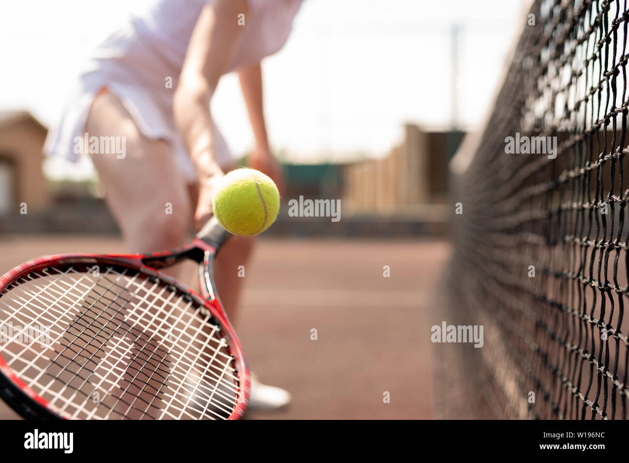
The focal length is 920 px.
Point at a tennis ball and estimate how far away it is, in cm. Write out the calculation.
Pixel: (246, 202)
Opposite edges: (236, 234), (256, 170)
Size in the image = sqrt((256 - 236)^2 + (234 - 170)^2) = 67 px
True size ≈ 6.7 cm
Depth = focal length * true size / size in the image = 920 * 6.7 / 67 = 92.0 cm
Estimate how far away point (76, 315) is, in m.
0.904
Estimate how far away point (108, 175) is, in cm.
103.3
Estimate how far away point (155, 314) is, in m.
0.954
